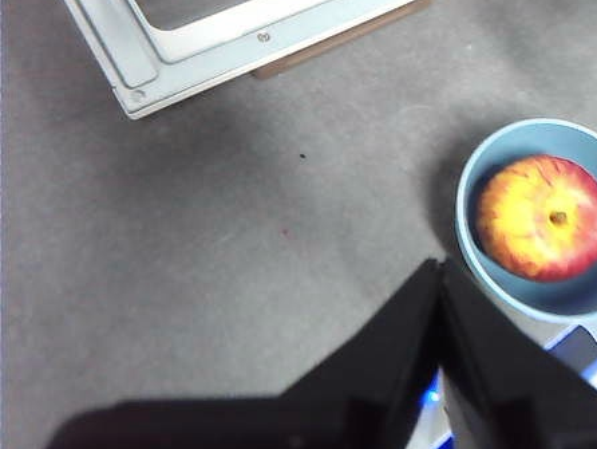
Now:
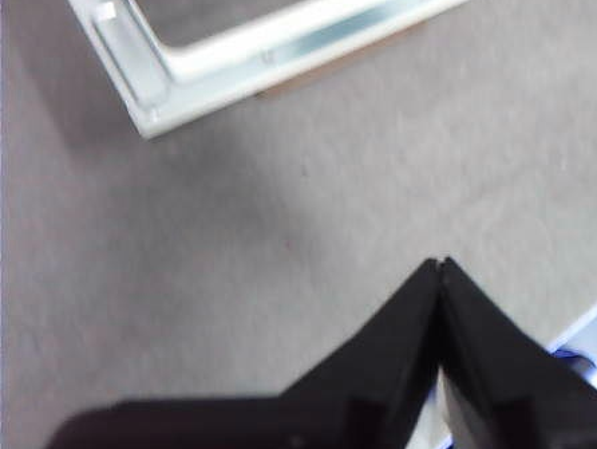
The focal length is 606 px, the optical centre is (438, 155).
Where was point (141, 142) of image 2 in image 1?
[128, 123]
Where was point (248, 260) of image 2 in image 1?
[243, 249]
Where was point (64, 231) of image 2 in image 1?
[50, 217]
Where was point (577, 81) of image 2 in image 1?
[589, 61]
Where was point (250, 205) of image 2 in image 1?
[246, 191]
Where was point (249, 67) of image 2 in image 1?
[244, 45]
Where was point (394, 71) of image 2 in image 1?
[397, 49]
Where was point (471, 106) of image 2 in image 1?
[478, 87]
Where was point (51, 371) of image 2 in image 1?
[38, 365]
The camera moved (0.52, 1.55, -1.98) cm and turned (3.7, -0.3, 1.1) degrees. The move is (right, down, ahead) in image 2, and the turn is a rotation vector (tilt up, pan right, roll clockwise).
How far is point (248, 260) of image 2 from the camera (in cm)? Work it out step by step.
In image 1: (243, 249)
Lens distortion: small
Corrected for the turn = (243, 249) rotated by (-3.7, 0.3, -1.1) degrees = (246, 293)
Shift in y = 293 - 260 = 33 px
Pixels from centre = 293 - 155 = 138 px
Depth = (focal length * move down - pixels from centre * move ahead) / shift = (606 * 1.55 - 138 * (-1.98)) / 33 = (939.3 - (-273.24)) / 33 = 1212.54 / 33 = 36.7 cm
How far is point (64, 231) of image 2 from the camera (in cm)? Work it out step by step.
In image 1: (50, 217)
Lens distortion: small
Corrected for the turn = (50, 217) rotated by (-3.7, 0.3, -1.1) degrees = (53, 264)
Shift in y = 264 - 231 = 33 px
Pixels from centre = 264 - 155 = 109 px
Depth = (focal length * move down - pixels from centre * move ahead) / shift = (606 * 1.55 - 109 * (-1.98)) / 33 = (939.3 - (-215.82)) / 33 = 1155.12 / 33 = 35.0 cm
